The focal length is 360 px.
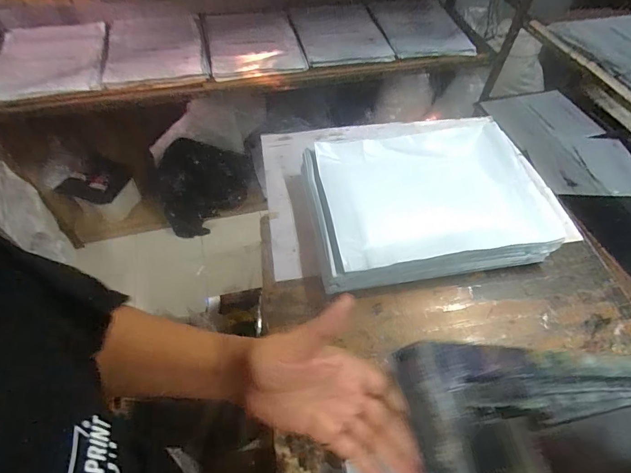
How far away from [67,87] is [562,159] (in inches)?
73.87

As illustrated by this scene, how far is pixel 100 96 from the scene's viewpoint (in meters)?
1.293

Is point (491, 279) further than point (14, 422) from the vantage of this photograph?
Yes

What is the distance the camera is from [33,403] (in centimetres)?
39.6

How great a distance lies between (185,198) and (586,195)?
1.760m

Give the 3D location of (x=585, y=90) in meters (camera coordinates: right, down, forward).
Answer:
(1.174, -0.634, 1.525)

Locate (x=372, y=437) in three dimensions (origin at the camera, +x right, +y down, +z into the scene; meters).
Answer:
(0.048, 0.165, 0.295)

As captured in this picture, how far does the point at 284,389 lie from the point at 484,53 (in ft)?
5.675

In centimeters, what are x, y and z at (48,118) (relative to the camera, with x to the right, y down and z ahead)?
(-104.4, -46.1, 144.7)

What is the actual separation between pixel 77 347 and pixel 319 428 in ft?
0.944

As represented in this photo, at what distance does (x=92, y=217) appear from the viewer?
5.787 ft

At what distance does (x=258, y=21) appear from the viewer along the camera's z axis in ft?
5.121

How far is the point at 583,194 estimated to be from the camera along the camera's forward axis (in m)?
1.302

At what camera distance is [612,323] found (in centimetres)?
69.8

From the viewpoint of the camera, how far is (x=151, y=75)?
1287mm

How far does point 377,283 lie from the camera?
28.77 inches

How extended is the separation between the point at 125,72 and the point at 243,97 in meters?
0.668

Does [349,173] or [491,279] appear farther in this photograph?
[349,173]

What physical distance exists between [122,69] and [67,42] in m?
0.266

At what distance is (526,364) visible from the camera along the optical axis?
1.141ft

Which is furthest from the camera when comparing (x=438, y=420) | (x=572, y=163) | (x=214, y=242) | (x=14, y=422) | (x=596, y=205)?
(x=214, y=242)

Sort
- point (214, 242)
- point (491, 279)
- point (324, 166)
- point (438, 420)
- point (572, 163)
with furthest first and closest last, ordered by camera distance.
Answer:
point (214, 242) > point (572, 163) > point (324, 166) > point (491, 279) > point (438, 420)
